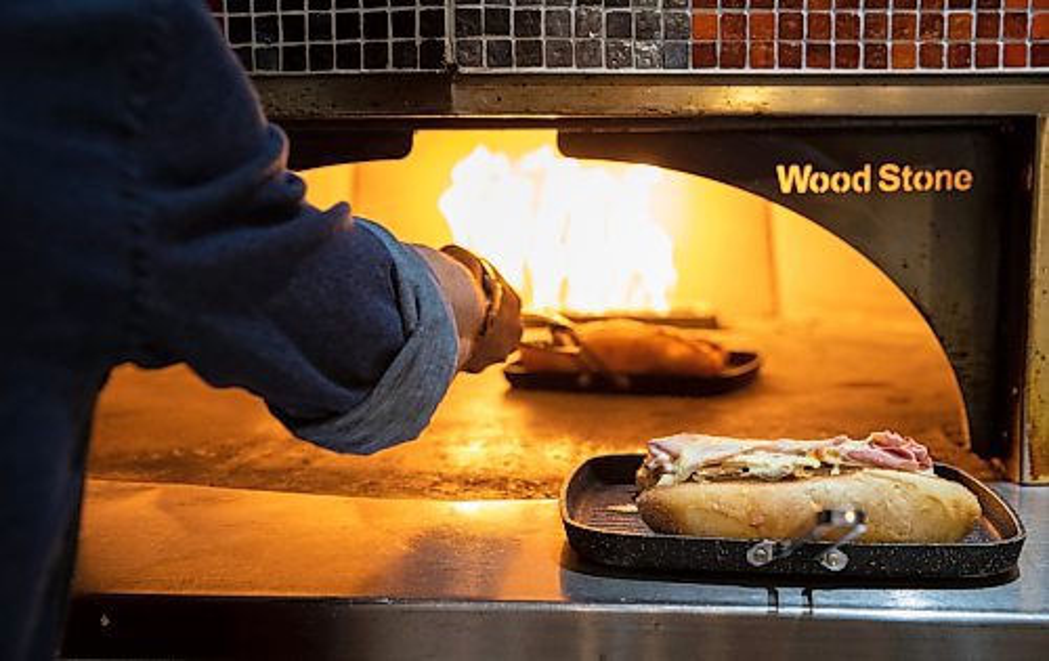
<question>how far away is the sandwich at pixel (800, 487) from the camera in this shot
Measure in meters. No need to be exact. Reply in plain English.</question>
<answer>1.2m.</answer>
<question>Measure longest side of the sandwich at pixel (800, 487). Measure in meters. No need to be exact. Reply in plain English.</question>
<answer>0.2m, roughly.</answer>
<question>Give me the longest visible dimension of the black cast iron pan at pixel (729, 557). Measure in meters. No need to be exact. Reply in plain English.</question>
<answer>Around 0.3m, longest side.</answer>
